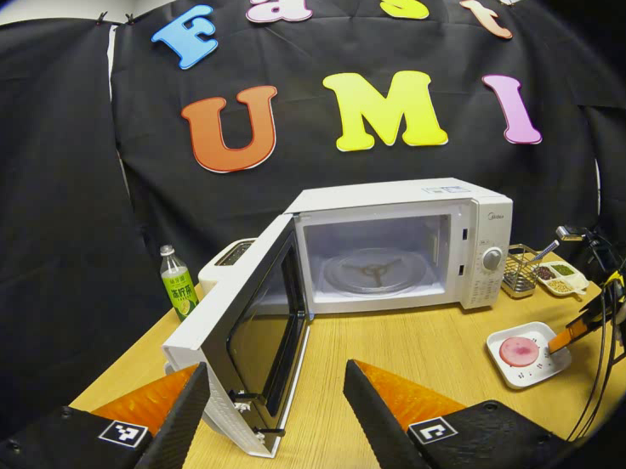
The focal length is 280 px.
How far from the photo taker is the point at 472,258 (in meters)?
0.433

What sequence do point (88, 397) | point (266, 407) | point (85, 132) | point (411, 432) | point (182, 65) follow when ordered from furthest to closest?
point (182, 65) > point (85, 132) > point (88, 397) > point (266, 407) > point (411, 432)

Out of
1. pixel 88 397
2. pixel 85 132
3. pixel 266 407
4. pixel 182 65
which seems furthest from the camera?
pixel 182 65

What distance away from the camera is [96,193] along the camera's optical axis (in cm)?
62.5

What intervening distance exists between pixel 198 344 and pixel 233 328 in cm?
4.7

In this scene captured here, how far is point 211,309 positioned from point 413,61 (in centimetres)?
93.6

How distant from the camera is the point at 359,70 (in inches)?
27.05

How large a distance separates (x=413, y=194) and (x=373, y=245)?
21.7 cm

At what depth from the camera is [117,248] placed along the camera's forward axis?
69.6 centimetres

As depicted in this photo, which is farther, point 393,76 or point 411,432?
point 393,76

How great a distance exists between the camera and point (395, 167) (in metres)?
0.779

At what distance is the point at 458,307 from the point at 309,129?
25.88 inches

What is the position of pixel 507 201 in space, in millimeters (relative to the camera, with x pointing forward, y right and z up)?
(383, 340, 71)

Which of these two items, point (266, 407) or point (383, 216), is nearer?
point (266, 407)

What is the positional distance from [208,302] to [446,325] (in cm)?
43.9

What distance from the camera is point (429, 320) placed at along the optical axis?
1.537 feet

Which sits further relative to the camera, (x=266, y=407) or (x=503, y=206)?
(x=503, y=206)

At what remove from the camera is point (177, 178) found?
74.4 cm

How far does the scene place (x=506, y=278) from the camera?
0.523 meters

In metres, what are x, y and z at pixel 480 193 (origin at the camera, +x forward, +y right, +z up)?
(0.441, 0.320, 0.093)

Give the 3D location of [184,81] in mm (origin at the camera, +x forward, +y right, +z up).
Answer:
(673, -391, 570)

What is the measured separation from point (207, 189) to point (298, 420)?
0.723 meters

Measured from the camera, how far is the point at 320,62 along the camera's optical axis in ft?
2.237
